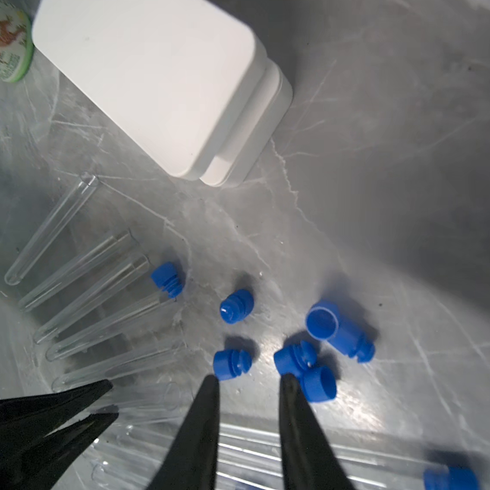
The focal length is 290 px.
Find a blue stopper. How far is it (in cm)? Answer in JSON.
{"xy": [231, 362], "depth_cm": 16.8}
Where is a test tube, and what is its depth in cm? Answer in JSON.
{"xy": [70, 202], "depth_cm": 24.7}
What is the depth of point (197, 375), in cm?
19.4
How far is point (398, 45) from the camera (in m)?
0.137
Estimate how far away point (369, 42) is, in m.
0.142
